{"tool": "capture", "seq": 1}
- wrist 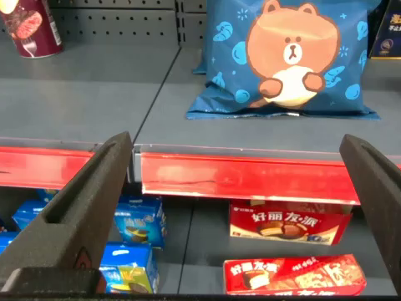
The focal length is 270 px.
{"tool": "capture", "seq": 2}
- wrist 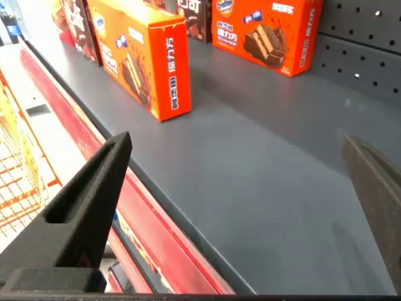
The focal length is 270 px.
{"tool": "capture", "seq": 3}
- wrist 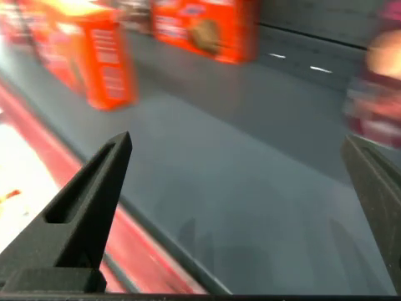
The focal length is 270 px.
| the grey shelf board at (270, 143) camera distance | 277 mm |
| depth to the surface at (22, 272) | 63 mm |
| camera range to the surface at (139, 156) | 265 mm |
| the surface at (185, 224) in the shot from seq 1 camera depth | 684 mm |
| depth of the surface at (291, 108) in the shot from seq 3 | 322 mm |
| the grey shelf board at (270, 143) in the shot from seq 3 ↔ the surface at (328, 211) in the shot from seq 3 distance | 90 mm |
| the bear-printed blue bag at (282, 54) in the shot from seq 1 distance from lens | 256 mm |
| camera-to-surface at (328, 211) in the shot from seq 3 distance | 214 mm |
